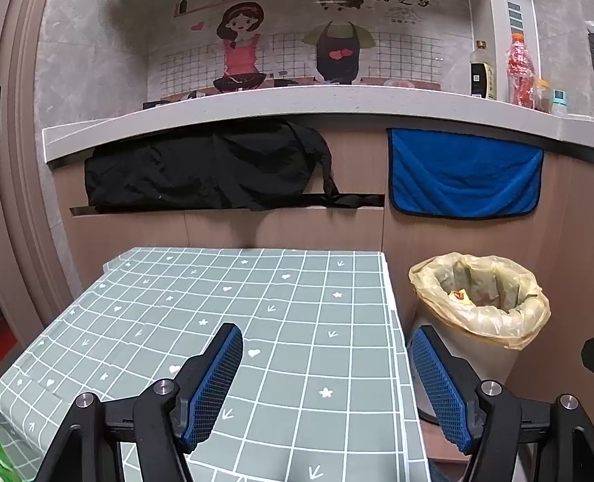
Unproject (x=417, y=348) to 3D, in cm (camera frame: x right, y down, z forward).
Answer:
(4.8, 4.3, 10.5)

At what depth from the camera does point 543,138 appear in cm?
43.7

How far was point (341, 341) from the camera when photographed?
361mm

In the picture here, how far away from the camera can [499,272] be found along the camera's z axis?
1.594 ft

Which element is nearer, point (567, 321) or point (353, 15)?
point (567, 321)

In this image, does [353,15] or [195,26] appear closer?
[353,15]

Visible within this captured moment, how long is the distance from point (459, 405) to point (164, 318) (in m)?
0.45

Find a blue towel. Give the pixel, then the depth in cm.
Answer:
(464,174), 50.0 cm

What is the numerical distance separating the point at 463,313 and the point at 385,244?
248 millimetres

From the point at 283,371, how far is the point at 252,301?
0.526 ft

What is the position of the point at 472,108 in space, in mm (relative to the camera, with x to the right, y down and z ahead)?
(320, -253, 438)

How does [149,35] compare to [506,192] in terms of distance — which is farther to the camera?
[149,35]

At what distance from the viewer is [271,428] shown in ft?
0.81

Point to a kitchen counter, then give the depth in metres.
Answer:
[325,103], 0.484 metres

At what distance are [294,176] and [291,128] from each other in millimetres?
92

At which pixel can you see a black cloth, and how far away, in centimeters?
(210, 165), 56.4 centimeters

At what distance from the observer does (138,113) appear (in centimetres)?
53.5

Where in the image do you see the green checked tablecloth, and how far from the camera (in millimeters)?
(277,332), 387 millimeters

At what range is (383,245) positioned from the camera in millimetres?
592

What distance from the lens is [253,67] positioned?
0.99 metres

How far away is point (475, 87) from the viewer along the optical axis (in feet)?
2.32
